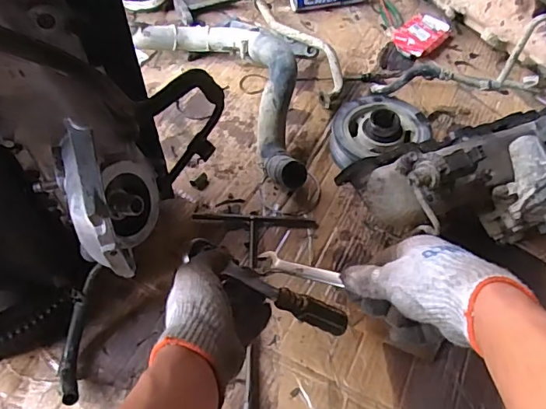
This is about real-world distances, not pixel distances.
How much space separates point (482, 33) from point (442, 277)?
69.0 centimetres

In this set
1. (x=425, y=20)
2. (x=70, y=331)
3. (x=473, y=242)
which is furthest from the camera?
(x=425, y=20)

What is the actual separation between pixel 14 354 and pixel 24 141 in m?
0.31

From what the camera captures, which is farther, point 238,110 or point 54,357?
point 238,110

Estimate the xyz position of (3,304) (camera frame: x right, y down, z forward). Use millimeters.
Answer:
(-311, 115, 559)

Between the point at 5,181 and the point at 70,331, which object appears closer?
the point at 5,181

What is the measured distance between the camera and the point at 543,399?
0.23 metres

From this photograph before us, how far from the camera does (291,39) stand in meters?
0.86

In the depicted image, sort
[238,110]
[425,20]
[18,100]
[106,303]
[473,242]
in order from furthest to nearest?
1. [425,20]
2. [238,110]
3. [473,242]
4. [106,303]
5. [18,100]

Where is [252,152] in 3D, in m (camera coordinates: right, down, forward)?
(-0.032, -0.081, 0.761)

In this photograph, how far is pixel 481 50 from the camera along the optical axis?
2.959 feet

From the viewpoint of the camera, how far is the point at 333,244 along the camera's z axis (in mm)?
678

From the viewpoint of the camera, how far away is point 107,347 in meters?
0.59

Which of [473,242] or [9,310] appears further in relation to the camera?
[473,242]

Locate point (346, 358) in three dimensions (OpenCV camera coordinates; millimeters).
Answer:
(89, 188, 589)

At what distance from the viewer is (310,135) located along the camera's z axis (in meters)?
0.78

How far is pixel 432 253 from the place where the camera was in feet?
1.21

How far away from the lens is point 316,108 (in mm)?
816

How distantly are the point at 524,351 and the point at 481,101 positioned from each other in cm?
67.1

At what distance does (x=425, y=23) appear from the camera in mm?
907

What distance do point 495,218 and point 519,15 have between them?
417 mm

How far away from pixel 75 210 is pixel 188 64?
0.55m

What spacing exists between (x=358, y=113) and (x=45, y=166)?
1.595 ft
